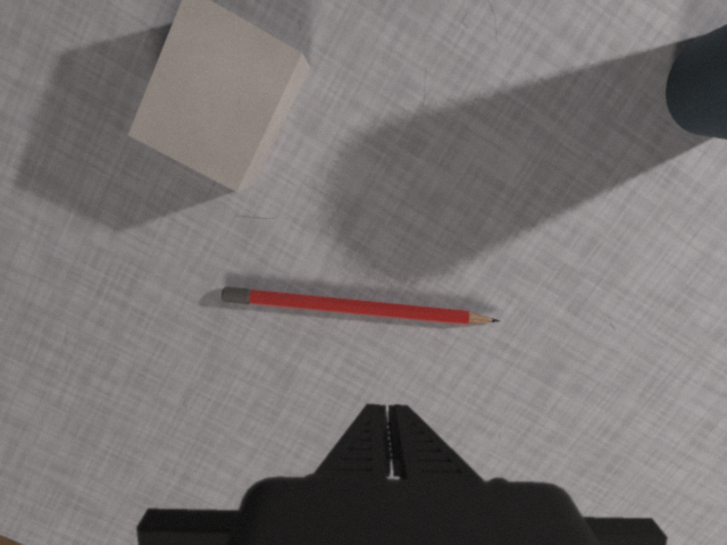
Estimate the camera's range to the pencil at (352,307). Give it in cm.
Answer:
around 25.5 cm
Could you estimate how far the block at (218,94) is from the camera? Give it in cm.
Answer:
around 19.9 cm
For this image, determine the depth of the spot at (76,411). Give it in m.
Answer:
around 0.278 m
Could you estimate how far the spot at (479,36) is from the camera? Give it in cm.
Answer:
around 22.9 cm
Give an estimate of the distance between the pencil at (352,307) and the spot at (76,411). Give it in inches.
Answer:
around 6.8 in
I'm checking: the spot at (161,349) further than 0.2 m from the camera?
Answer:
yep
